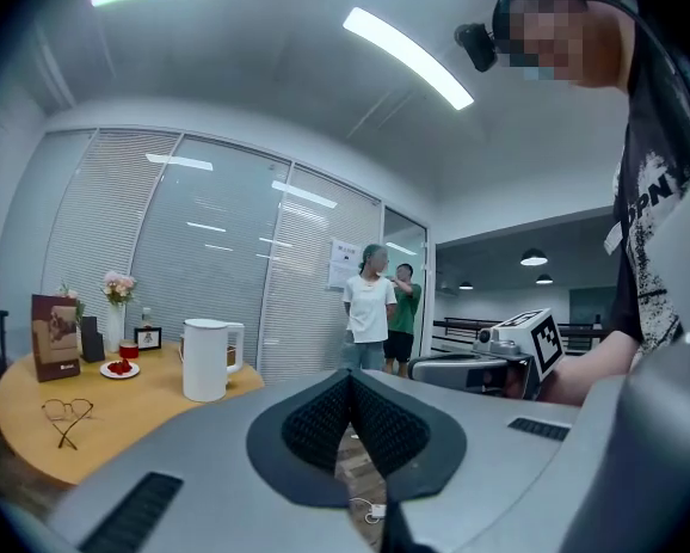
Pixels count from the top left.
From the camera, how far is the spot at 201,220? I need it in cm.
117.0 centimetres
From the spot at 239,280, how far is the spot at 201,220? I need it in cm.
57.1 centimetres
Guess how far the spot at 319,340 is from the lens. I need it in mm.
1573 millimetres
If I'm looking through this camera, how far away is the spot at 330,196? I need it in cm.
176.1 centimetres
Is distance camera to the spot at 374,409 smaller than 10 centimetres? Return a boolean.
true
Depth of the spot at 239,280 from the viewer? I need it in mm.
1293 millimetres
